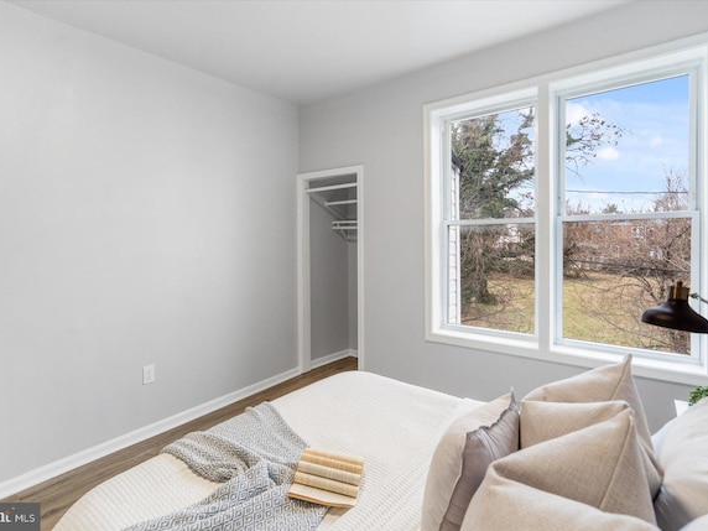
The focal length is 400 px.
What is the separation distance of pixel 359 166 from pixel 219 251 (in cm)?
139

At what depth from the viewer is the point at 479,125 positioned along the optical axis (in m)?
3.03

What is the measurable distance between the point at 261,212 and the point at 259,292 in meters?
0.73

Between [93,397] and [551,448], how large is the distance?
270 centimetres

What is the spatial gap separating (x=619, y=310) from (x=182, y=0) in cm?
314

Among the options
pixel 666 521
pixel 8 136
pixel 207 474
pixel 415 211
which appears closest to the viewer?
pixel 666 521

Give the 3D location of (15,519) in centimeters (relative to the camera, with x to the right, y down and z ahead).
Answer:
(-145, 109, 169)

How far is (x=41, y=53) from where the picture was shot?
2.26 metres

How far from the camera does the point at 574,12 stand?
235cm

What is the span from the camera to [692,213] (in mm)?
2245

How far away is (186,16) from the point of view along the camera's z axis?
7.63ft

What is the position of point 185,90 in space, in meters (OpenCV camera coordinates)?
(-1.27, -1.31, 2.98)

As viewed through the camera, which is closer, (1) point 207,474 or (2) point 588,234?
(1) point 207,474

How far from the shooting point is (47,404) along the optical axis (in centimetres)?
231

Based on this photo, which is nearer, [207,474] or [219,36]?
[207,474]

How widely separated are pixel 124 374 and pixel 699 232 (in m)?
3.62

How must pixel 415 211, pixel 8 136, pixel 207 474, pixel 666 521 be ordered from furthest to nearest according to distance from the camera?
pixel 415 211
pixel 8 136
pixel 207 474
pixel 666 521

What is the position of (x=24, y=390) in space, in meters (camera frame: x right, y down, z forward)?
(-1.85, 0.70, 2.22)

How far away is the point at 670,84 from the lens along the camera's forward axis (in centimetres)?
233

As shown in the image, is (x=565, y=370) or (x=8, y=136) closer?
(x=8, y=136)

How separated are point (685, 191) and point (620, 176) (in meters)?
0.33

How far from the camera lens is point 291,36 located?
8.45 ft

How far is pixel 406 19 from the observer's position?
7.82 ft
